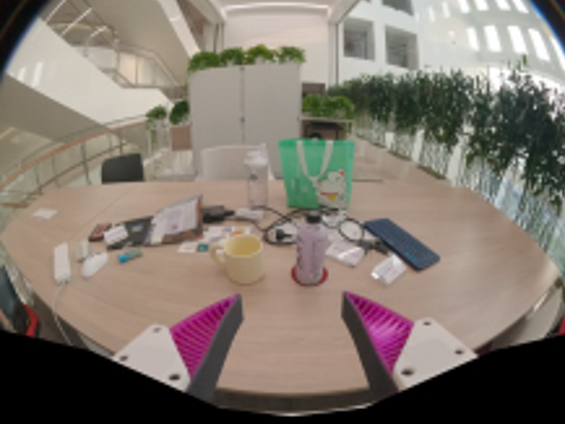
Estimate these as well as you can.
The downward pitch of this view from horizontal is 27°.
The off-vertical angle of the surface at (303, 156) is 2°.
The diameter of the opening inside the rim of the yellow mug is 3 inches.
